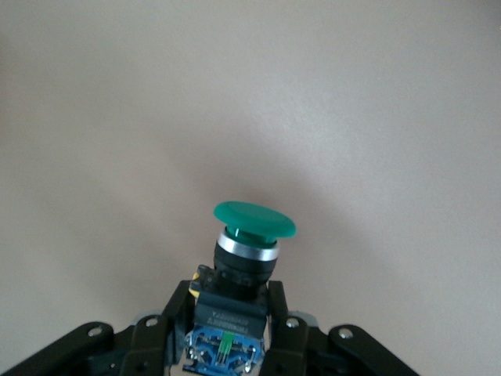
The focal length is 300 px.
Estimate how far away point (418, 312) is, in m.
0.34
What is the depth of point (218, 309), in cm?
13.0
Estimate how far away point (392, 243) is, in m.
0.33
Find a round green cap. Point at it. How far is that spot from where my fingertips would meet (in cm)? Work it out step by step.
Where the fingertips would meet: pixel (232, 299), depth ≈ 16.4 cm
Round green cap: pixel (255, 218), depth ≈ 13.5 cm
Forward = object depth - fingertip depth = 13.5 - 16.4 = -2.9 cm
Right of the fingertips ≈ 1.2 cm
Down from the fingertips ≈ -4.7 cm
Total distance = sqrt(forward^2 + right^2 + down^2) = sqrt((-2.9)^2 + 1.2^2 + (-4.7)^2) = 5.7 cm
